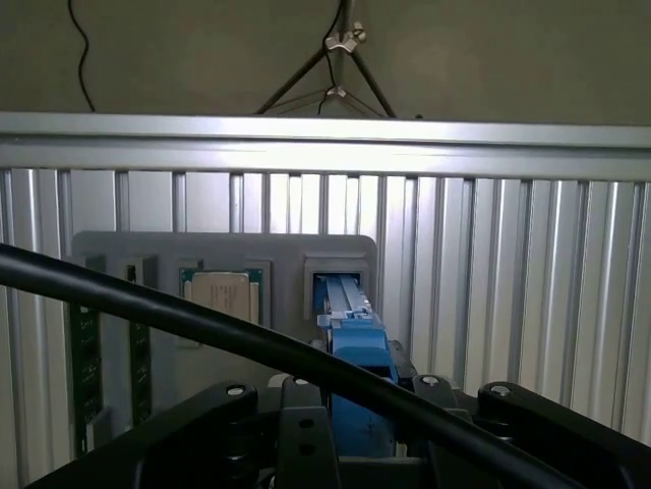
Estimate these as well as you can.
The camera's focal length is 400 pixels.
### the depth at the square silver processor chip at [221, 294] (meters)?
0.258 m

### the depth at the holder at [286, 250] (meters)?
0.270 m

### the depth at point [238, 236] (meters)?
0.271 m

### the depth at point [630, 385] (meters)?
0.291 m

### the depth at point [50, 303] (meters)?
0.280 m

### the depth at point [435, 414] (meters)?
0.080 m

